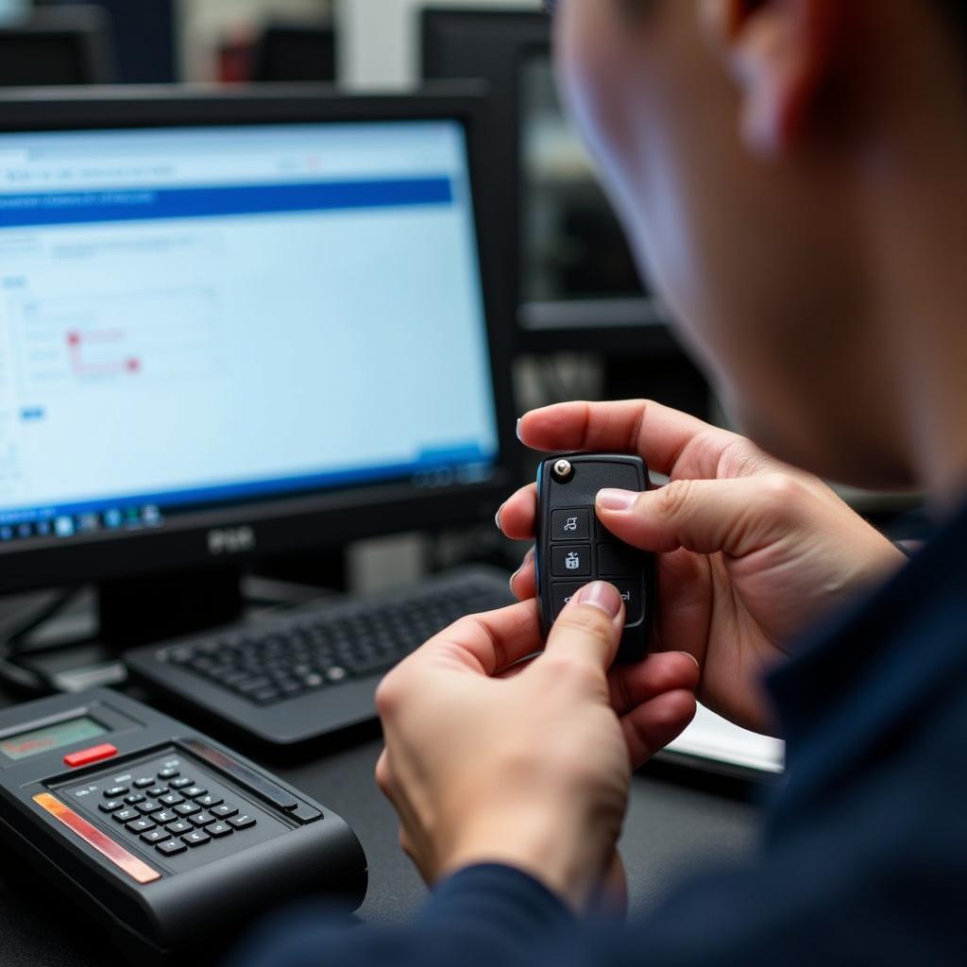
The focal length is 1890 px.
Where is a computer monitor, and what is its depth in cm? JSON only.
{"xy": [547, 187], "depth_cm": 186.7}
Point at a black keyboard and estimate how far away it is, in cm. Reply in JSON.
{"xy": [313, 657], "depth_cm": 137.8}
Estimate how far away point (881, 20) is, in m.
0.84
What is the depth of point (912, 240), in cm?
86.0
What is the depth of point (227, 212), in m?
1.44
